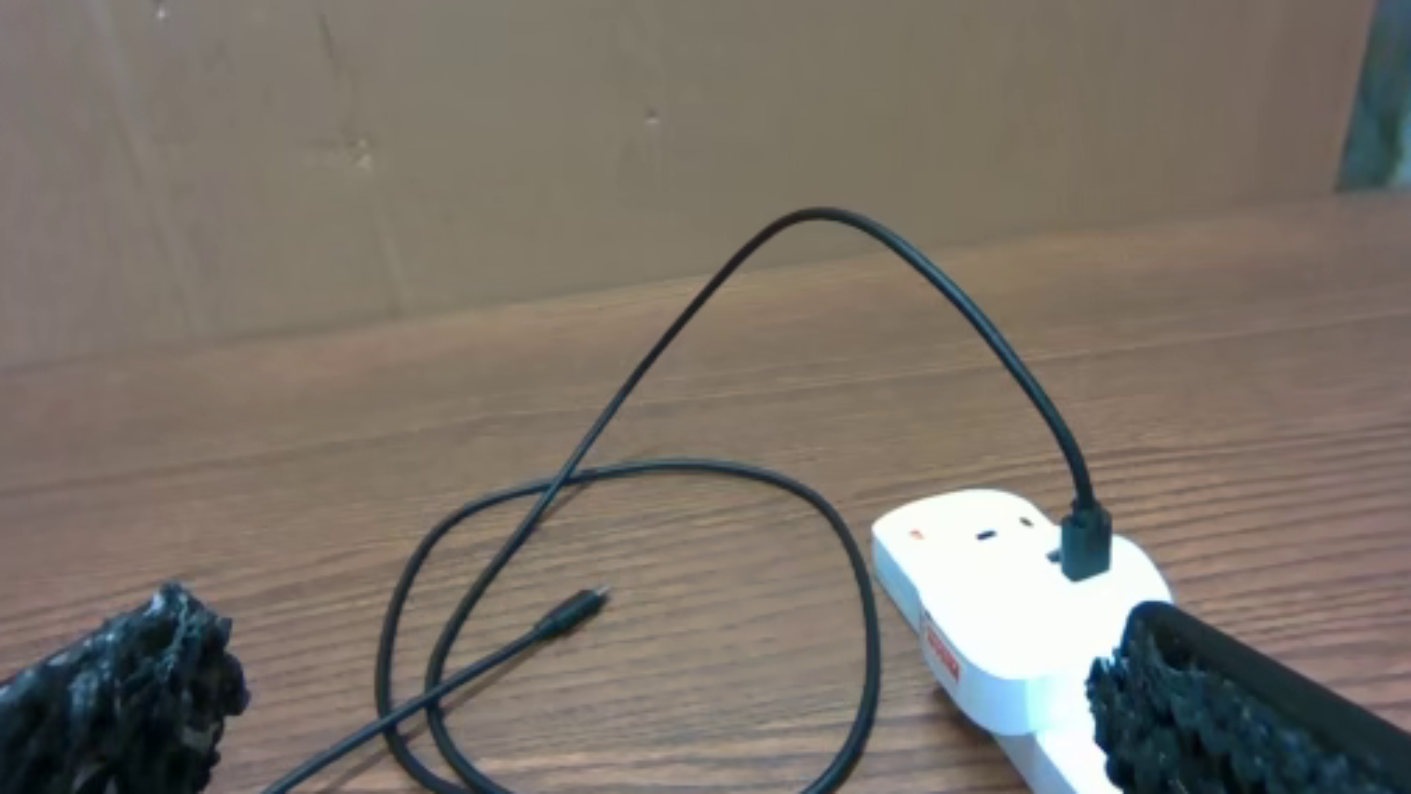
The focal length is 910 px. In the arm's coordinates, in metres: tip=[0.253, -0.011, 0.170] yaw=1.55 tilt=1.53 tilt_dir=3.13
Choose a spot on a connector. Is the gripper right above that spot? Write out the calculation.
Connector: pixel (1088, 524)
Where the gripper would land: below the image
Offset right in the image: about 0.102 m
Offset up in the image: about 0.134 m
Image right, in the arm's axes = (cos(yaw), sin(yaw)) = (cos(1.55), sin(1.55)) = (0.021, 1.000)
Image up, in the arm's axes = (-sin(yaw), cos(yaw)) = (-1.000, 0.021)
Move = offset right * image right + offset up * image up = 0.102 * (0.021, 1.000) + 0.134 * (-1.000, 0.021) = (-0.132, 0.105) m
New position = tip + move = (0.253, -0.011) + (-0.132, 0.105) = (0.121, 0.094) m
Length of the move = sqrt((-0.132)^2 + 0.105^2) = 0.169 m
Lined up (within 0.02 m)? 0.169 >= 0.02, so no
